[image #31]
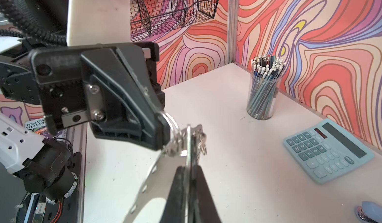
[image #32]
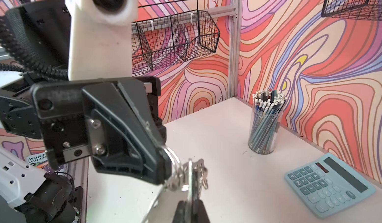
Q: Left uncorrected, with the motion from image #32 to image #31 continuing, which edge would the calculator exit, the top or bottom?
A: top
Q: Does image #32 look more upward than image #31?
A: yes
